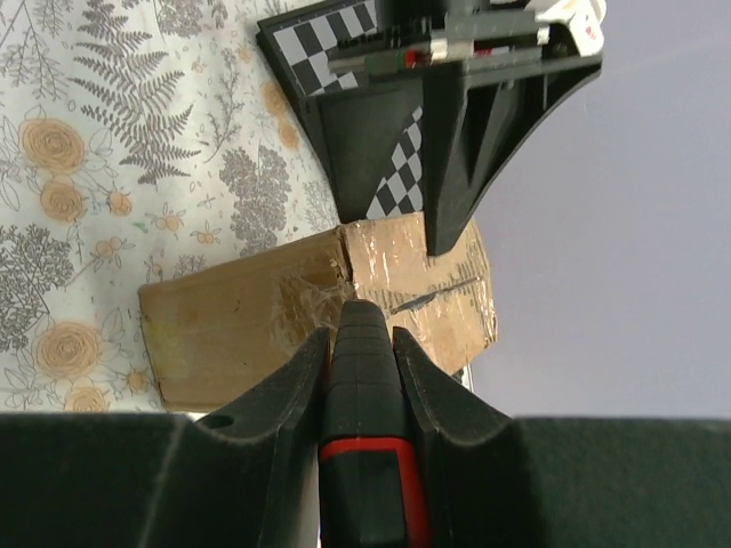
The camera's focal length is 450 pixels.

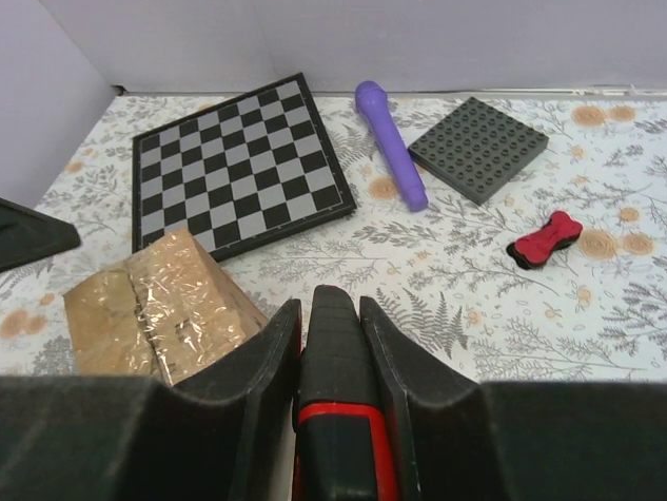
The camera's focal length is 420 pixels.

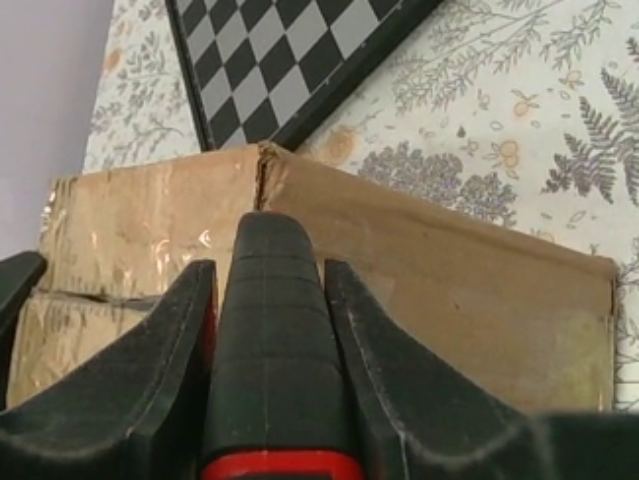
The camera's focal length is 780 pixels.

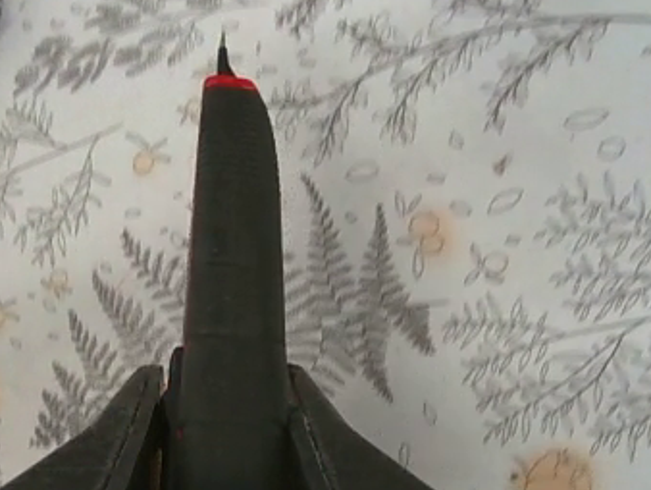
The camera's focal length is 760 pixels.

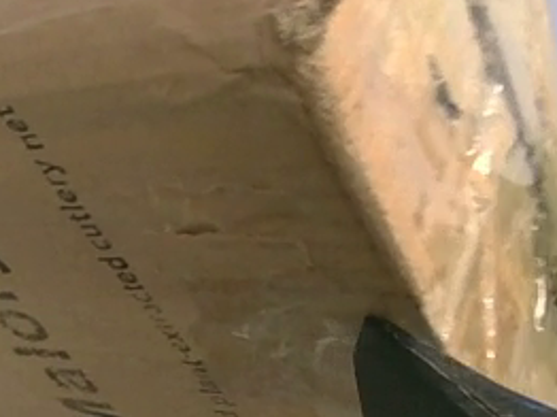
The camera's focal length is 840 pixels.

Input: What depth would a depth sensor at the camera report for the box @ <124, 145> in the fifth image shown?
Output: around 12.6 centimeters
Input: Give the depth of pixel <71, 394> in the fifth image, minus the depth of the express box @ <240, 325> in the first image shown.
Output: -5.7 centimeters
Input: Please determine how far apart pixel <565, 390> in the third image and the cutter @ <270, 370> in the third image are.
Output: around 26.2 centimeters
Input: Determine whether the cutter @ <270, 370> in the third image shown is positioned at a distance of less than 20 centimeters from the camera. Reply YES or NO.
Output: YES
